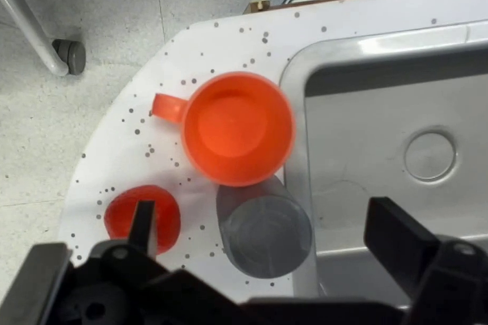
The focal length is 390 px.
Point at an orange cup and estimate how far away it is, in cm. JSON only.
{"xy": [237, 128], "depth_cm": 23.3}
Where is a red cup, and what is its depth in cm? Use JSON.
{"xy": [119, 218], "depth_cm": 21.9}
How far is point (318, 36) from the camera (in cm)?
22.3
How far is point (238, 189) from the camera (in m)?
0.199
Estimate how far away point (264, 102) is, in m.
0.217
